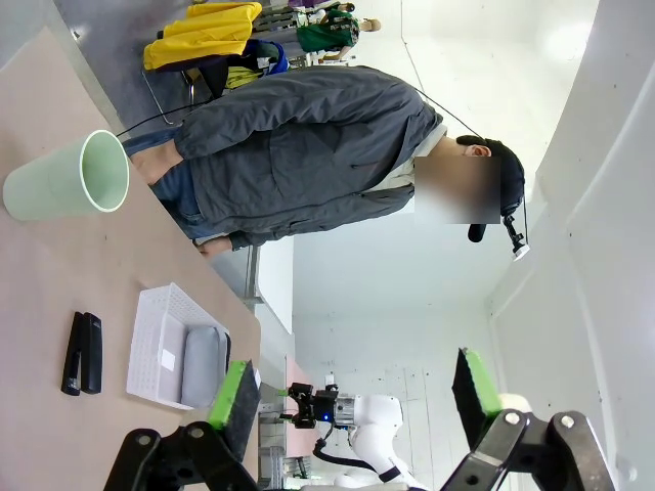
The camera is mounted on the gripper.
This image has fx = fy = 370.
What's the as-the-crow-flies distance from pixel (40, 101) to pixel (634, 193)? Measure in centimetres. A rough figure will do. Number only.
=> 215
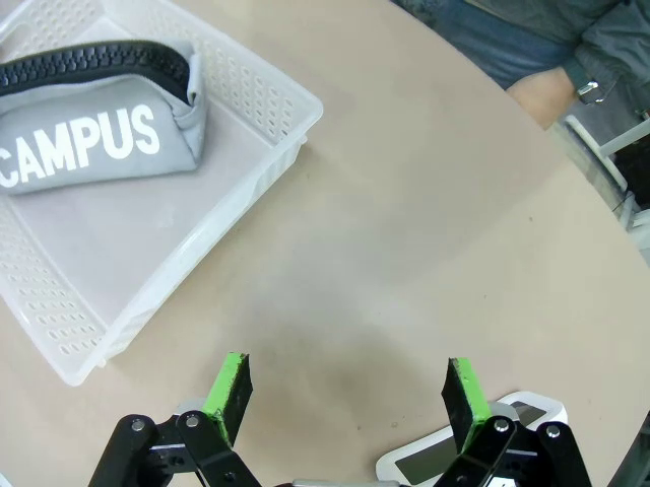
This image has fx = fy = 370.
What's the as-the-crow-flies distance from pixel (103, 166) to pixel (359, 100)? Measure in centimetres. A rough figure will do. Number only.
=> 20
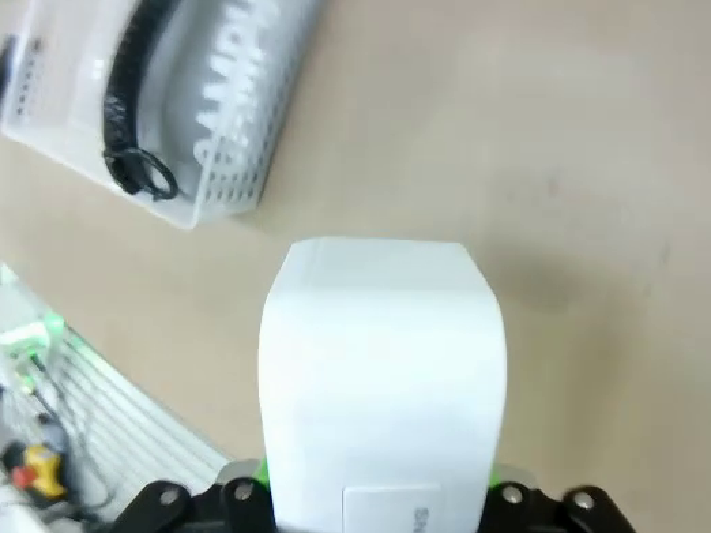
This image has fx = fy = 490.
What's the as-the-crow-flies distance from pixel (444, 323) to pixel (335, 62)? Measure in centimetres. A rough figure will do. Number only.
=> 27
